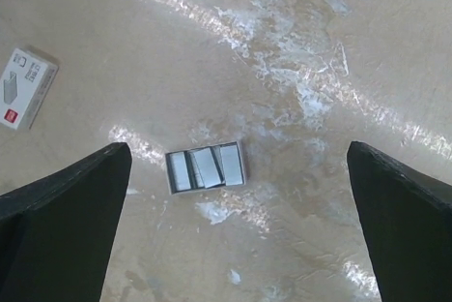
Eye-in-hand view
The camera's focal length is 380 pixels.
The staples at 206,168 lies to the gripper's left.
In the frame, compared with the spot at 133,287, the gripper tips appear higher.
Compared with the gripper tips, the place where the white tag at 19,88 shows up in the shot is higher.
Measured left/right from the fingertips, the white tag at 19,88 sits 160 mm left.
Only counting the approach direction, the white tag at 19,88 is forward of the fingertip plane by 103 mm.
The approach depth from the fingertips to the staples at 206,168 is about 51 mm.
